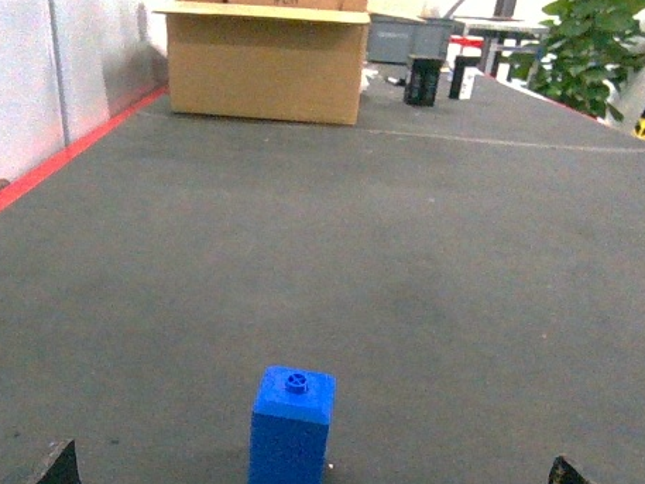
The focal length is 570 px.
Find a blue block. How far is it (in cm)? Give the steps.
Location: (292, 405)
Opposite edges: (251, 429), (326, 440)
Size in pixels = √((326 - 251)² + (440 - 429)²) = 76 px
Actual size ≈ 4.5 cm
Distance = focal length × actual size / size in pixels = 570 × 4.5 / 76 = 33.8 cm
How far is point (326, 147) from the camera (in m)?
1.183
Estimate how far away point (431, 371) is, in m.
0.489
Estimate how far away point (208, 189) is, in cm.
90.4
